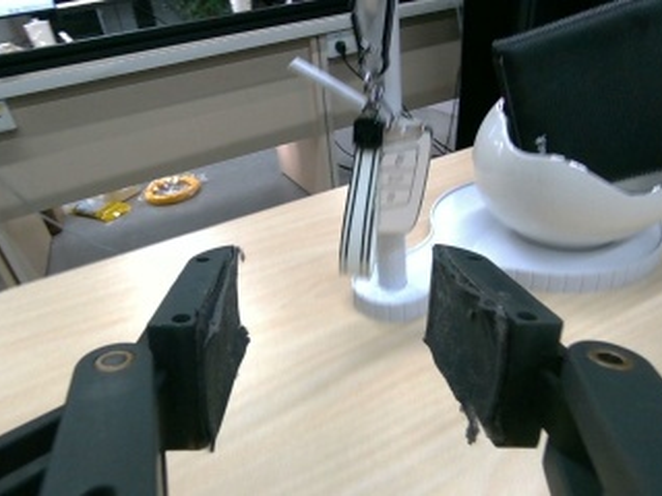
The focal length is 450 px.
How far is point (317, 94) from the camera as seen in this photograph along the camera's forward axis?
1.68m

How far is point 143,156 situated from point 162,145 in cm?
7.2

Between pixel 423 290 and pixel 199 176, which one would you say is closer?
pixel 423 290

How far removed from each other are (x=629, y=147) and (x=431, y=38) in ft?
5.62

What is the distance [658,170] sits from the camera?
1.013 feet

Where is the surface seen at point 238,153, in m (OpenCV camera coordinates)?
(-0.345, -0.350, 1.650)

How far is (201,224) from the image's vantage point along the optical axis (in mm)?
1956

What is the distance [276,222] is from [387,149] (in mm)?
210

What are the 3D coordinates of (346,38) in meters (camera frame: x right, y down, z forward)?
(0.053, -0.754, 1.616)

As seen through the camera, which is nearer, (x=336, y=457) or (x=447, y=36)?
(x=336, y=457)

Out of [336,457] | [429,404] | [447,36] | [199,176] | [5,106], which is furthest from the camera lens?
[199,176]

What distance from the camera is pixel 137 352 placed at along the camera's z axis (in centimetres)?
6.7

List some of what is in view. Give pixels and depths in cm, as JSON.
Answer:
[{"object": "bowl", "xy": [576, 195], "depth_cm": 28.7}, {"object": "white key fob", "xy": [385, 195], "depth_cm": 27.6}]

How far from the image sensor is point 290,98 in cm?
164.0

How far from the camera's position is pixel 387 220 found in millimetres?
285

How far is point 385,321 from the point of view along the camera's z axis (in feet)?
1.01

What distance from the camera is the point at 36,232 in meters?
1.75

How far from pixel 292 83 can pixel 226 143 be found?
322 mm
